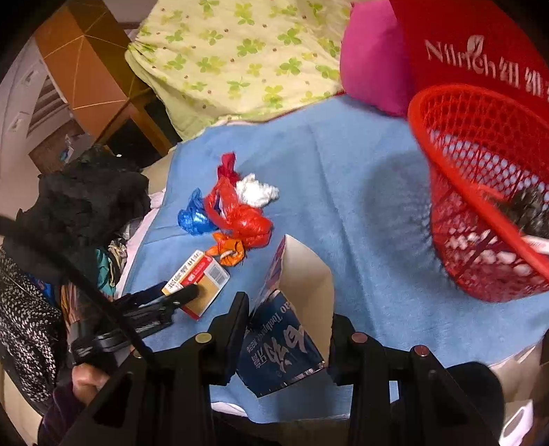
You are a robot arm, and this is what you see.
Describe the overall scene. A cluttered room is seen from above black grippers, with a blue cloth-covered surface in the middle holding crumpled red, blue, white and orange items. A red mesh basket stands on the right, and a pale fabric with green clover shapes lies at the top. Dark clothing and other clutter are piled on the left.
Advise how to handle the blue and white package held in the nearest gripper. Grip it gently to avoid crushing it
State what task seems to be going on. Picking up and sorting small household items
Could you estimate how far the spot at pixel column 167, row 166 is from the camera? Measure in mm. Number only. 812
